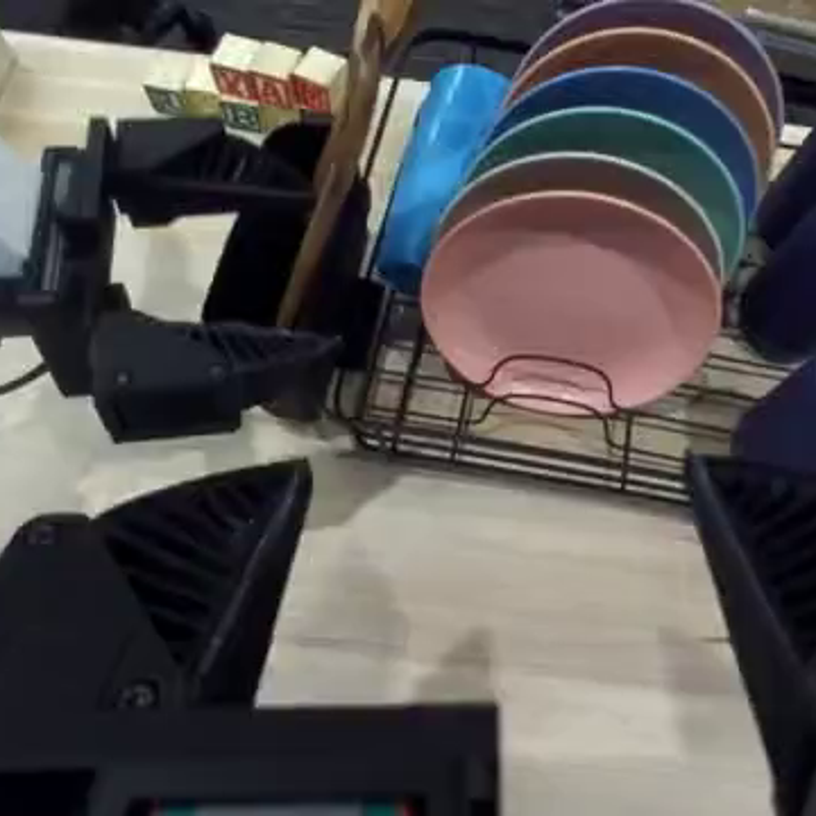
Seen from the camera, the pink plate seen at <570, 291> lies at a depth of 49.4 centimeters.
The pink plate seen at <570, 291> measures 17.3 centimeters across.
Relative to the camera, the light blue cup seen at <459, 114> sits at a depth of 54.8 centimeters.
